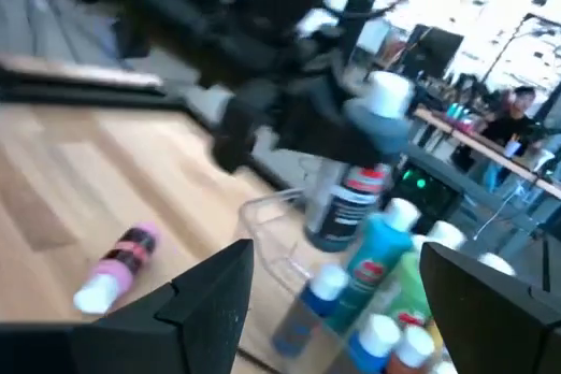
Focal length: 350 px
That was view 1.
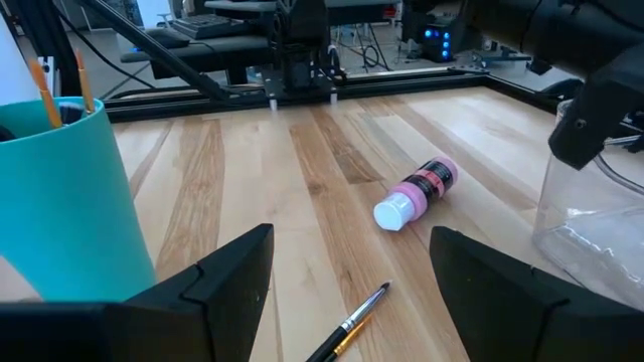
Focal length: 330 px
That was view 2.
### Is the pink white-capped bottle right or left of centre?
Right.

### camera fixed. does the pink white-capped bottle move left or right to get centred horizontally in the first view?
Right.

